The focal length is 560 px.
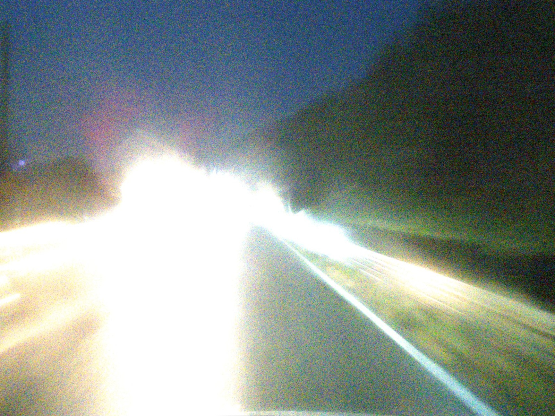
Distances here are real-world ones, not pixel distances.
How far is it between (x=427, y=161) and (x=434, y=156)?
1.23 ft

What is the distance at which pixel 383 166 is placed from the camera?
3026cm

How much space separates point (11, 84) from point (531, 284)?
22920 mm

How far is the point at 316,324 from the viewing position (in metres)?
7.65

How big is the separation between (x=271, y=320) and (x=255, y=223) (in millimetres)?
71030

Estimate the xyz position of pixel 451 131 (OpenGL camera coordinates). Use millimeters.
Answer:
(6319, 2644, -20521)

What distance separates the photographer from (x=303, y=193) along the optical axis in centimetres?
7881

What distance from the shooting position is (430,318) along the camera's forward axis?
739 cm

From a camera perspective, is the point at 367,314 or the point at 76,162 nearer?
the point at 367,314

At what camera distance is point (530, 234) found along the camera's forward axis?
34.6 feet

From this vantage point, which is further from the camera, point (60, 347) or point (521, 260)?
point (521, 260)

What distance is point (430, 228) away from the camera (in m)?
15.7

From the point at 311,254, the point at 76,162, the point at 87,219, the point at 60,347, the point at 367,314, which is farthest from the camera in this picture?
the point at 87,219

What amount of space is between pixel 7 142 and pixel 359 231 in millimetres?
15473

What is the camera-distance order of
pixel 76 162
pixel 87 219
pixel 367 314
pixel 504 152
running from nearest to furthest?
1. pixel 367 314
2. pixel 504 152
3. pixel 76 162
4. pixel 87 219

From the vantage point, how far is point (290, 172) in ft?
258

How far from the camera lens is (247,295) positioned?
966cm

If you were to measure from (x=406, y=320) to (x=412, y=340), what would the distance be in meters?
0.82

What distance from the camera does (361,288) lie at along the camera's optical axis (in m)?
10.4

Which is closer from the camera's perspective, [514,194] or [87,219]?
[514,194]

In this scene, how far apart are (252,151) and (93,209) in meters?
52.9

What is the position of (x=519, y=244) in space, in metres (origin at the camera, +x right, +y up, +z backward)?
(3.85, -0.55, -9.02)

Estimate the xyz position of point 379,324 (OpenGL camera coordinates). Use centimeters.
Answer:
(137, -150, -763)
